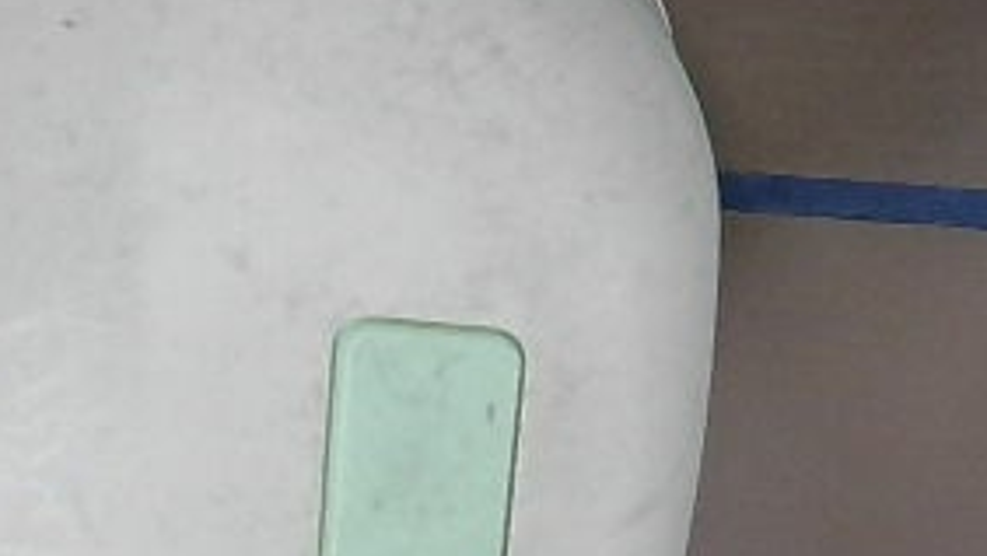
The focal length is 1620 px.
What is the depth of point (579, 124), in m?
0.213
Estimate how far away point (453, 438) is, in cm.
21.7
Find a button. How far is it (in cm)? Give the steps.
Pixel: (418, 473)
Edge pixels: (326, 468), (511, 481)
Apparent size = √((511 − 326)² + (481 − 468)²) = 185 px
True size ≈ 2.5 cm
Depth = focal length × true size ÷ apparent size = 1620 × 2.5 ÷ 185 = 21.9 cm
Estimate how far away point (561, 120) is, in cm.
21.2
